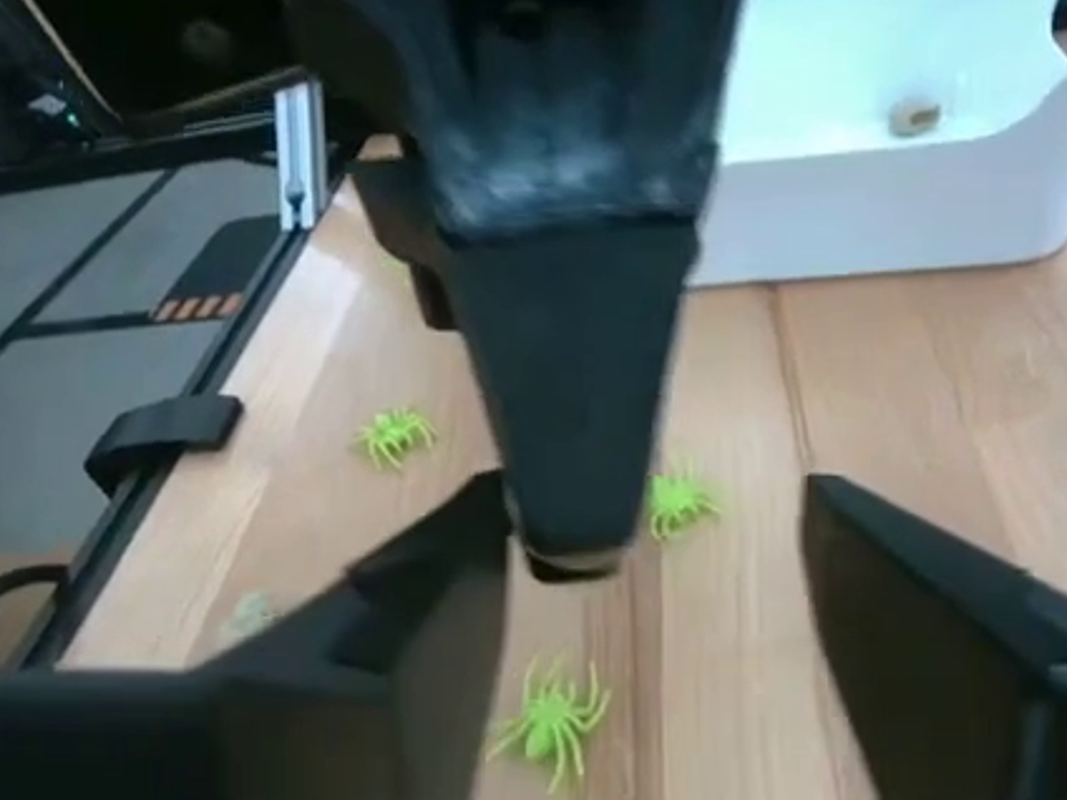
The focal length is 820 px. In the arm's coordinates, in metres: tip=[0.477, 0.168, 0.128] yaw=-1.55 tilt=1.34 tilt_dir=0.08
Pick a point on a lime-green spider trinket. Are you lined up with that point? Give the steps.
Lime-green spider trinket: at (396, 431)
Going straight down, the gripper lands at: (651, 503)
Gap right in the picture ≈ -0.100 m
Gap up in the picture ≈ 0.151 m
Picture right, in the arm's axes = (cos(yaw), sin(yaw)) = (cos(-1.55), sin(-1.55)) = (0.021, -1.000)
Picture up, in the arm's axes = (-sin(yaw), cos(yaw)) = (1.000, 0.021)
Move = gap right × picture right + gap up × picture up = -0.100 × (0.021, -1.000) + 0.151 × (1.000, 0.021) = (0.149, 0.103) m
Goal = tip + move = (0.477, 0.168) + (0.149, 0.103) = (0.626, 0.271) m
Distance to move = √(0.149² + 0.103²) = 0.181 m
Lined up (within 0.02 m)? 0.181 ≥ 0.02, so no
